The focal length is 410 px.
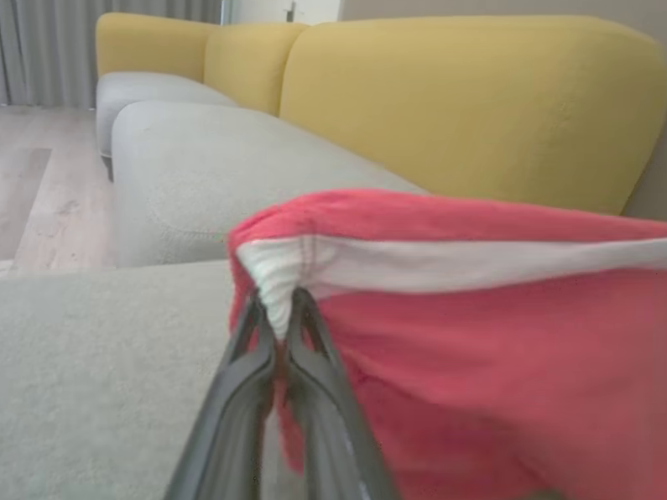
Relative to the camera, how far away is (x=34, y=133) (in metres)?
2.042

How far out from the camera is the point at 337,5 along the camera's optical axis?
1760 mm

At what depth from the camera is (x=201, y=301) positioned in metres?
0.291

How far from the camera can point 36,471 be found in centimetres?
15.0

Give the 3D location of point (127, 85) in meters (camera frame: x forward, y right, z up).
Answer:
(1.716, -0.904, 0.726)

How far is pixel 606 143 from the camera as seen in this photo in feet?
2.438

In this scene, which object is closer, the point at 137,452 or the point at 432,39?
the point at 137,452

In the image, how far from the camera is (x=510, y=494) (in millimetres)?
190

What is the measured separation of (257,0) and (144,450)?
9.477 feet

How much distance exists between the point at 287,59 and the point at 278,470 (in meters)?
1.602

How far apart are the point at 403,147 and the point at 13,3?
3.106 meters

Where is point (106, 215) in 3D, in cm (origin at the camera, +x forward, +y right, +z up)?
(127.8, -75.3, 11.8)

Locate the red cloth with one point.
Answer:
[537, 384]

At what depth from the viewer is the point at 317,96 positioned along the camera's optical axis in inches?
52.17

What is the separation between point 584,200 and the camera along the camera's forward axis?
2.575ft

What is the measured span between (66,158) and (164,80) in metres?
0.608

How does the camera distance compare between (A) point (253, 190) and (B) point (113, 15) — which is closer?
(A) point (253, 190)

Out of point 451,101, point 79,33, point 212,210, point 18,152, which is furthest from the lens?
point 79,33
